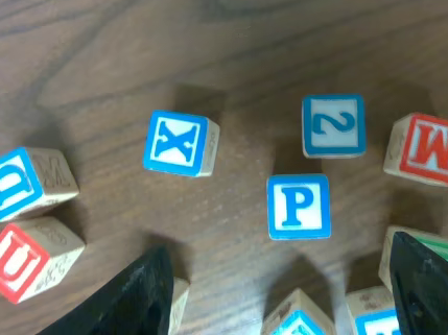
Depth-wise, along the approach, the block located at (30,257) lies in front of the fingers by 0.060 meters.
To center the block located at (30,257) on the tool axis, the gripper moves 0.124 meters left and 0.053 meters down.
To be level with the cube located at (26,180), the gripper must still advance 0.080 meters.
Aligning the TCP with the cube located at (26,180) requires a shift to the left.
